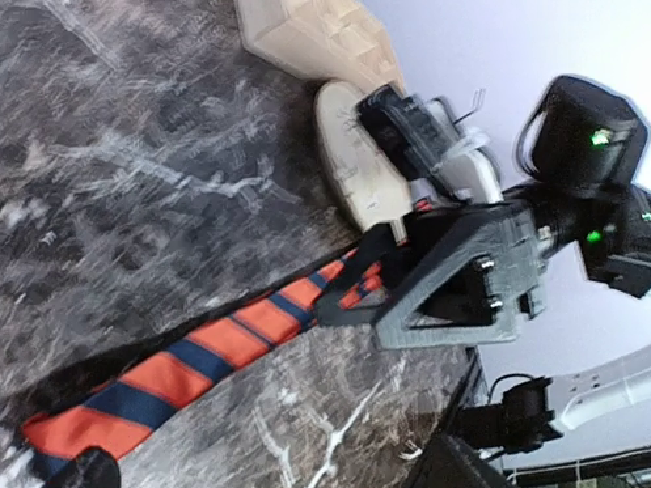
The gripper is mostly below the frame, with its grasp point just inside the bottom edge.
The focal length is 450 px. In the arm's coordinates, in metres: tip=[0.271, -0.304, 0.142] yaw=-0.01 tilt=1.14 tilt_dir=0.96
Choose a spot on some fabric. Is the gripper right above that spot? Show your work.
Fabric: pixel (125, 412)
Where the gripper would land: (58, 439)
Gap right in the picture ≈ 0.034 m
Gap up in the picture ≈ 0.014 m
Picture right, in the arm's axes = (cos(yaw), sin(yaw)) = (cos(-0.01), sin(-0.01)) = (1.000, -0.010)
Picture up, in the arm's axes = (-sin(yaw), cos(yaw)) = (0.010, 1.000)
Move = gap right * picture right + gap up * picture up = 0.034 * (1.000, -0.010) + 0.014 * (0.010, 1.000) = (0.034, 0.014) m
Goal = tip + move = (0.271, -0.304) + (0.034, 0.014) = (0.305, -0.290) m
Distance to move = sqrt(0.034^2 + 0.014^2) = 0.037 m
Lined up (within 0.02 m)? 0.037 >= 0.02, so no
